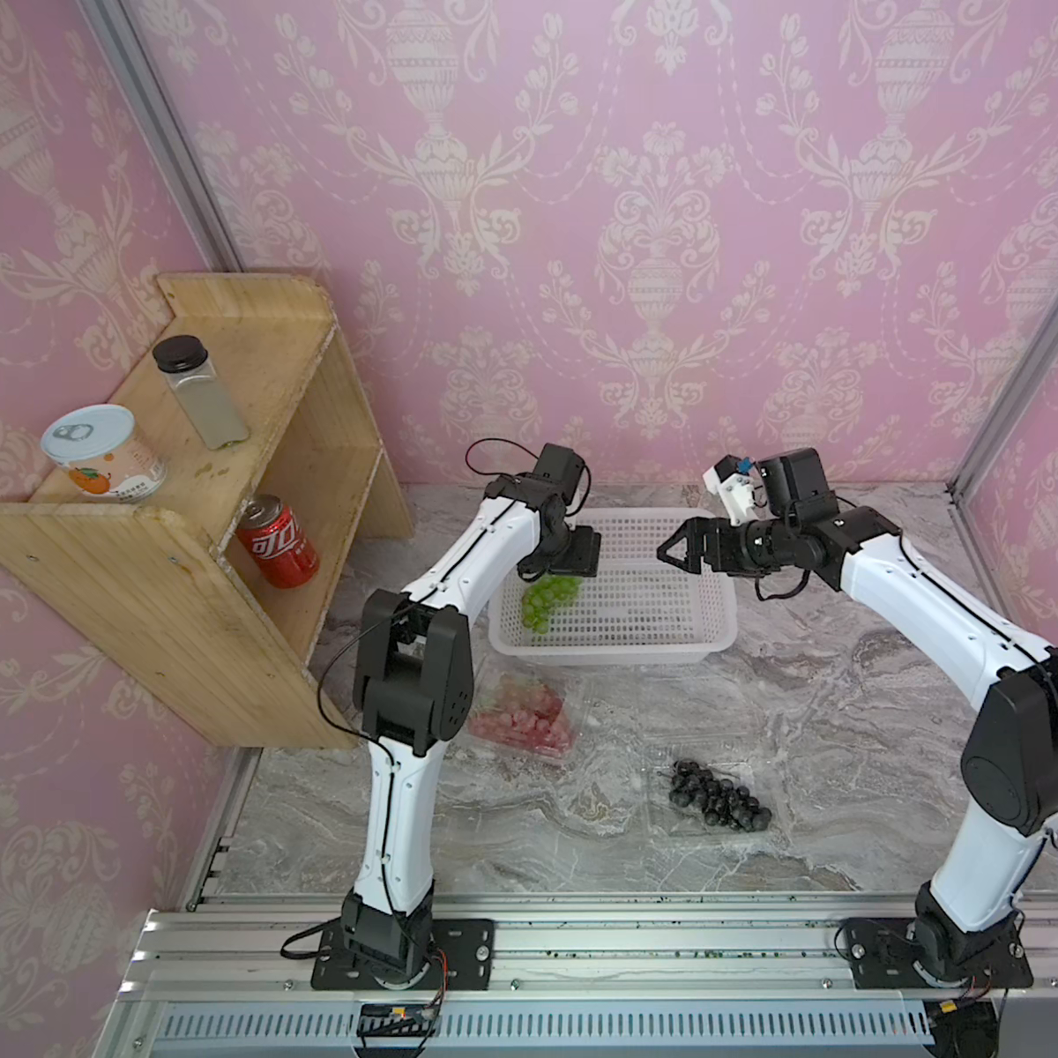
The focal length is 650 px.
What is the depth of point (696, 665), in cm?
99.6
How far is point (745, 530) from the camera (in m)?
0.77
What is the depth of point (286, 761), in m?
0.91
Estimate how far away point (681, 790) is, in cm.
84.8
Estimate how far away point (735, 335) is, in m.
1.01
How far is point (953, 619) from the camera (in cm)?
53.6
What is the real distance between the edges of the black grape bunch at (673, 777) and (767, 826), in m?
0.13
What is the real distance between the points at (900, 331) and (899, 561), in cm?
57.4
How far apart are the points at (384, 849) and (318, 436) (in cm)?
61.4
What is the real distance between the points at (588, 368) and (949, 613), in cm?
70.3
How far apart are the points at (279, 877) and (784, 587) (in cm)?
82.7
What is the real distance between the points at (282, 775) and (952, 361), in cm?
118.2
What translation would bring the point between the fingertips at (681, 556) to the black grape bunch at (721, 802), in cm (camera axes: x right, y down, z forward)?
4.9, 31.3, -3.0
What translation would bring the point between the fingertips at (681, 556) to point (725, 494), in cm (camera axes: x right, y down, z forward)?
4.8, -7.7, -6.0
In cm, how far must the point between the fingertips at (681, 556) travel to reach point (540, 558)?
18.5
